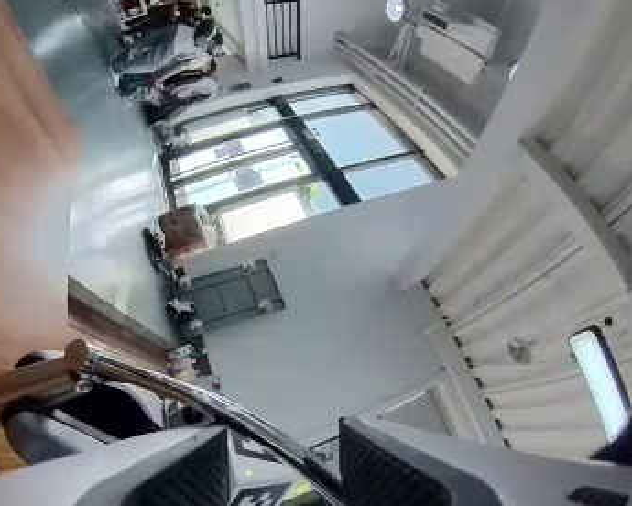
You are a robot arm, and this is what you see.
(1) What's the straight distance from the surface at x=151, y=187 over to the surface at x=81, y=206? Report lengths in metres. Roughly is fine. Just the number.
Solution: 2.3
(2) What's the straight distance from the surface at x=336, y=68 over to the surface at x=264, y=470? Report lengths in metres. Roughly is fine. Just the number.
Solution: 7.4
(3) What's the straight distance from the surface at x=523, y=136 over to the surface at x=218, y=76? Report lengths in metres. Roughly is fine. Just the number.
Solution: 6.2
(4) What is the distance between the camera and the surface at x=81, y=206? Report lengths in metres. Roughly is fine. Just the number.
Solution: 1.4
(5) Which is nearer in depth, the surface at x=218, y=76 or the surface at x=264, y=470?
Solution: surface at x=264, y=470
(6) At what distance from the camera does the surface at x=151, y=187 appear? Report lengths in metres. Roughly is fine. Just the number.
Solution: 3.5
